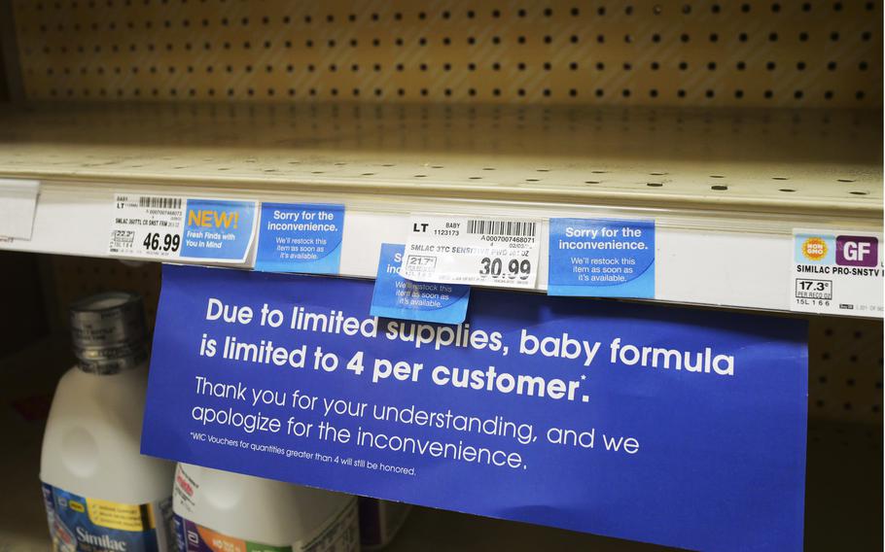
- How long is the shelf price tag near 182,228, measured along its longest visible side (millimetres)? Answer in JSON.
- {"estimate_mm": 67}
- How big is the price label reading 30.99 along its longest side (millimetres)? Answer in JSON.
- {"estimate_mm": 57}
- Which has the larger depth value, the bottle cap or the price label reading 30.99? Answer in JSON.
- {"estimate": "bottle cap"}
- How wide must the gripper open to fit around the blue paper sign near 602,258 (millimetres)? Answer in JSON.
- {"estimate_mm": 44}
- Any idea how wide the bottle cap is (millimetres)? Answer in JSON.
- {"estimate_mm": 43}
